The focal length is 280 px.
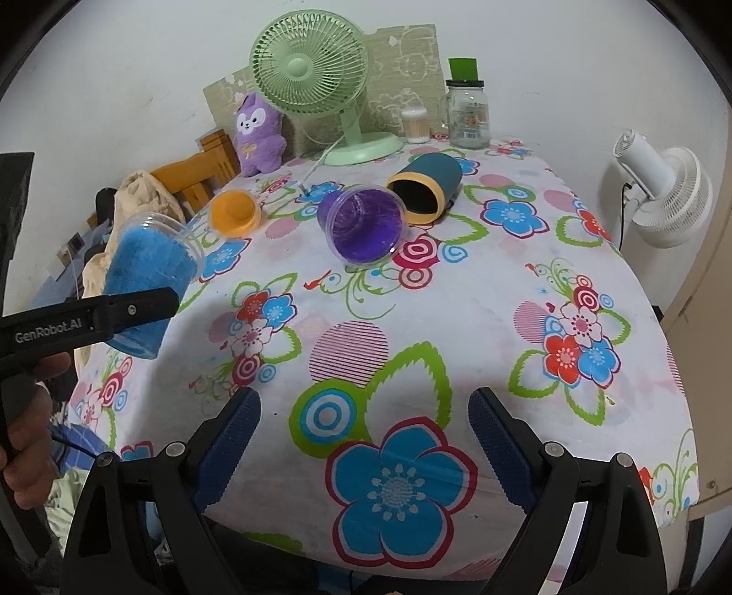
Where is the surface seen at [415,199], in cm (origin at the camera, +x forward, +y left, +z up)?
(30.5, -6.0, 13.2)

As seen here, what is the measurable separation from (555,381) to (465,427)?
0.07 m

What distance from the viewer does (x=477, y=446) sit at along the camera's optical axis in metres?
0.14

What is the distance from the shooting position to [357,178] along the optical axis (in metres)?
0.41

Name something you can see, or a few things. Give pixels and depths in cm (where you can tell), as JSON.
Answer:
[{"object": "glass jar", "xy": [467, 114]}, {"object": "orange cup", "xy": [234, 212], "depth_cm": 37.6}, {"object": "green desk fan", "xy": [316, 77], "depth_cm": 32.3}, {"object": "purple plush toy", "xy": [258, 133], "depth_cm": 50.7}, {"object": "white fan", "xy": [663, 192]}, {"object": "cotton swab box", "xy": [415, 124], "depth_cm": 47.5}]

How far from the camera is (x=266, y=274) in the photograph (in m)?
0.29

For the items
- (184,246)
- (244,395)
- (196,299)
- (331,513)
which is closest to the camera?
(244,395)

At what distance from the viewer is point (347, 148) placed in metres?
0.49

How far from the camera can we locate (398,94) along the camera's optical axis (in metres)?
0.49

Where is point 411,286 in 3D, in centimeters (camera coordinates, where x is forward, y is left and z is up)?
(23.2, -4.0, 2.3)

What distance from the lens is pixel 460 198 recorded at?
315 millimetres

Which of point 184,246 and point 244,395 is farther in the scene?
point 184,246

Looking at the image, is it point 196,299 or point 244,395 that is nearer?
point 244,395

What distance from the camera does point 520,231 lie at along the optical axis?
0.25 meters

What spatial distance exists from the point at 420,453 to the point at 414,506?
0.03 m

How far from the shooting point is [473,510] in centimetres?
11.5

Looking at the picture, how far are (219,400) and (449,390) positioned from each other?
6.76 inches

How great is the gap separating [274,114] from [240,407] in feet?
2.13
